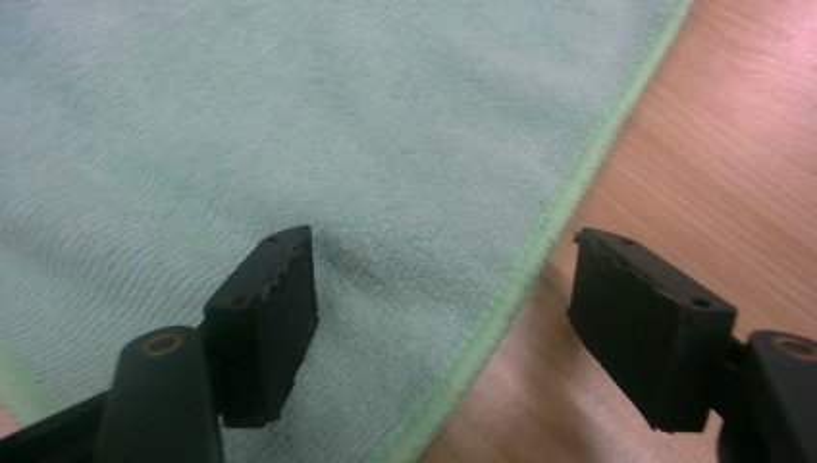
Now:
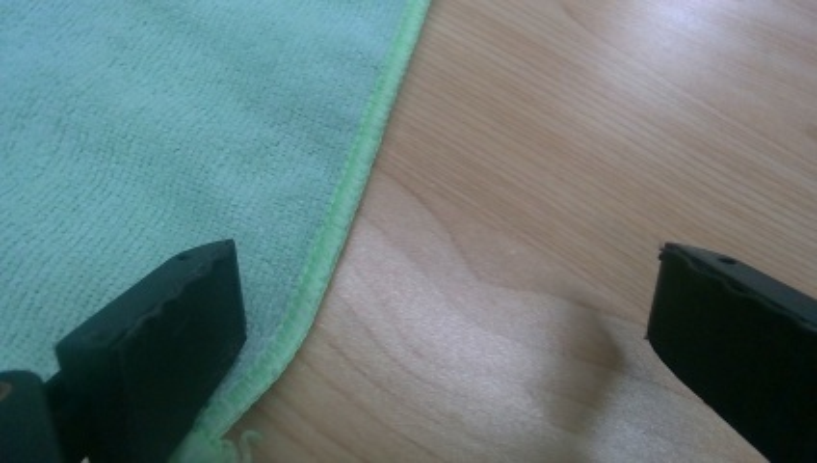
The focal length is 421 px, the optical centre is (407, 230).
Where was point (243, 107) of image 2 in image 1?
[466, 314]
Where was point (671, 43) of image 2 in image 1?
out of view
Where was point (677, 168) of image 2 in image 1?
out of view
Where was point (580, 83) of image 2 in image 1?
out of view
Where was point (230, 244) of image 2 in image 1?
on the gripper
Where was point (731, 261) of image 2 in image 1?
on the gripper
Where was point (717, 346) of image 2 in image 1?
on the gripper
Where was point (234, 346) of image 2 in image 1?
on the gripper
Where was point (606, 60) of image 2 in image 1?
out of view
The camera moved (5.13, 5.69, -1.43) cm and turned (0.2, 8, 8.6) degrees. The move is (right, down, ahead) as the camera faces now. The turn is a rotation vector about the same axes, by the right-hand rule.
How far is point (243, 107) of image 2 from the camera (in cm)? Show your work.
Match in image 1: (466, 314)
Lens distortion: small
With the camera's turn undone = (466, 314) rotated by (-0.2, -8, -8.6) degrees = (419, 309)
Shift in y = 309 - 107 = 202 px
Pixels from centre = 309 - 230 = 79 px
Depth = (focal length × move down - pixels from centre × move ahead) / shift = (421 × 5.69 - 79 × (-1.43)) / 202 = (2395.49 - (-112.97)) / 202 = 2508.46 / 202 = 12.4 cm
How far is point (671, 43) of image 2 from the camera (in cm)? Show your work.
Match in image 1: out of view, so can't triangulate
Estimated depth ≈ 15.1 cm
